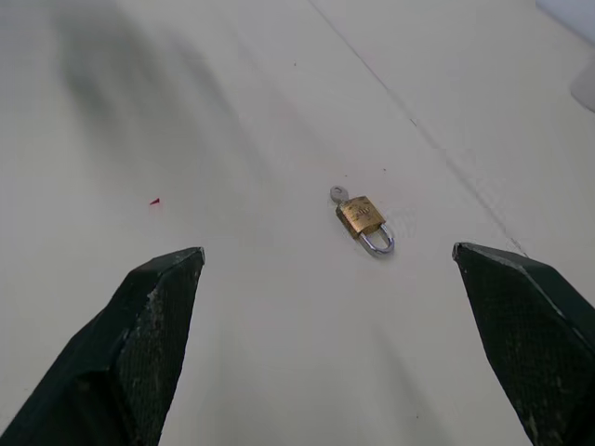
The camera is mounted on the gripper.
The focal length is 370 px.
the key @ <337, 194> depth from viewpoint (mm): 233
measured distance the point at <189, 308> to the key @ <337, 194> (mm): 156
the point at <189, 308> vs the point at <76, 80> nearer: point at <189, 308>
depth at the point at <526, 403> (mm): 71
